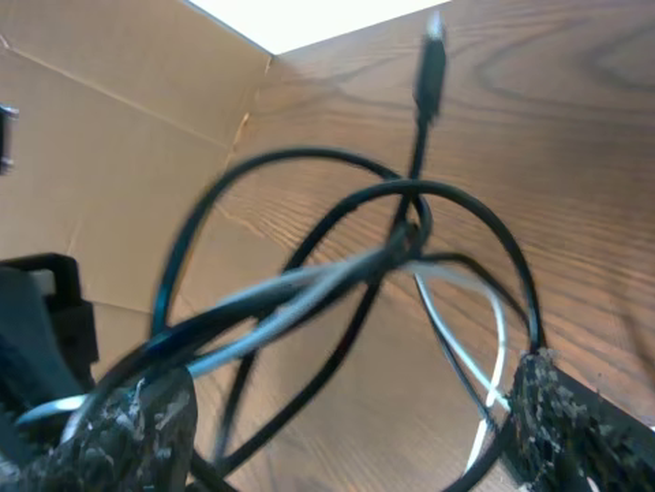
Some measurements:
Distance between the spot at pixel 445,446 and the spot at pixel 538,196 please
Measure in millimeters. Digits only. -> 209
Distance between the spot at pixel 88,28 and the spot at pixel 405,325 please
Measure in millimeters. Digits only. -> 755
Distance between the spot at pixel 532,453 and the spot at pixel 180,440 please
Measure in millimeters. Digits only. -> 67
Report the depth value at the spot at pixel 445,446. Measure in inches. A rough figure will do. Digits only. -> 13
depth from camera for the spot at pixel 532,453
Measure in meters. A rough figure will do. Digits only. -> 0.08
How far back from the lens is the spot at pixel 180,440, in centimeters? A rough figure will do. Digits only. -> 9
